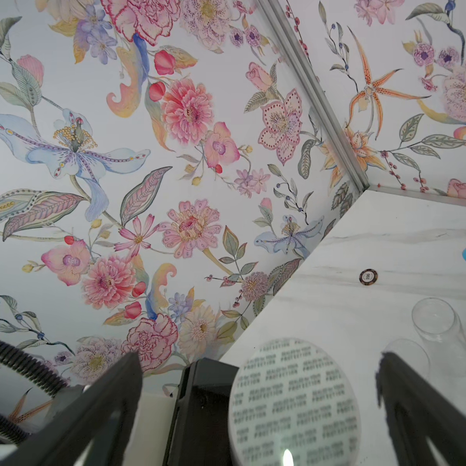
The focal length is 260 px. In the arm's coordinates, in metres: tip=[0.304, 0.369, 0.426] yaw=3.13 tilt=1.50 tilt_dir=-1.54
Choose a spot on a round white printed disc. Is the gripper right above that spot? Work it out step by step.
Round white printed disc: at (295, 403)
Where the gripper would land: (299, 405)
Offset right in the picture ≈ -0.002 m
Offset up in the picture ≈ 0.001 m
Picture right, in the arm's axes = (cos(yaw), sin(yaw)) = (cos(3.13), sin(3.13)) = (-1.000, 0.012)
Picture up, in the arm's axes = (-sin(yaw), cos(yaw)) = (-0.012, -1.000)
Move = offset right * picture right + offset up * picture up = -0.002 * (-1.000, 0.012) + 0.001 * (-0.012, -1.000) = (0.002, -0.001) m
New position = tip + move = (0.304, 0.369) + (0.002, -0.001) = (0.306, 0.368) m
Length of the move = sqrt(0.002^2 + (-0.001)^2) = 0.002 m
Lined up (within 0.02 m)? 0.002 < 0.02, so yes
